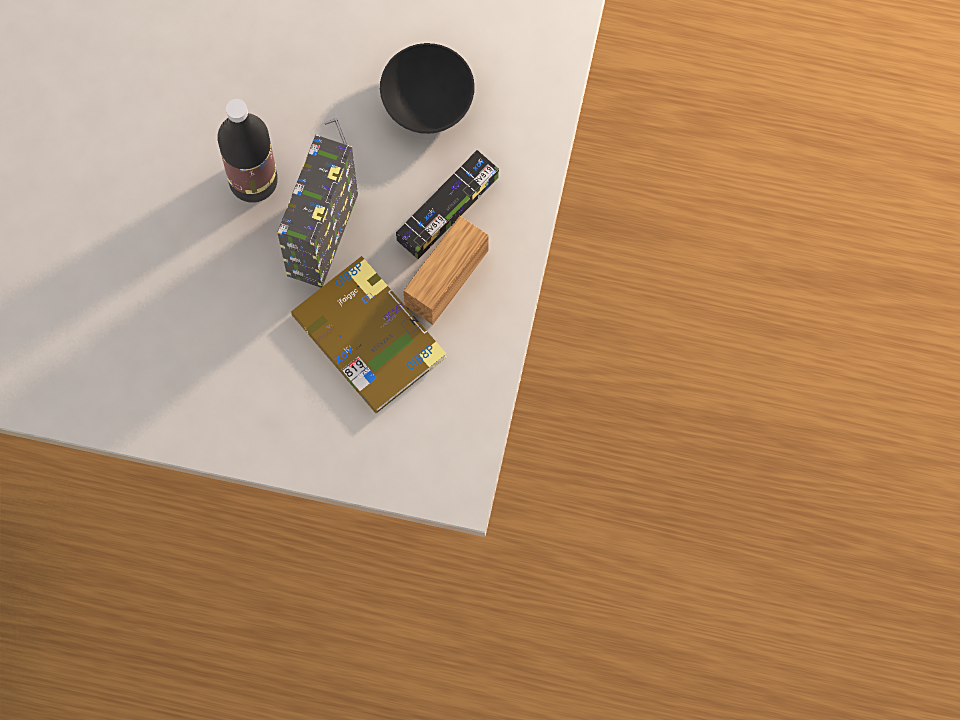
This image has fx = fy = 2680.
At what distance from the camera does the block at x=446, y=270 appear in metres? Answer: About 4.02 metres
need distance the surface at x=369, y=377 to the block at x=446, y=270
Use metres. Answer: About 0.20 metres
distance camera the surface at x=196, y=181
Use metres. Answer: About 4.14 metres
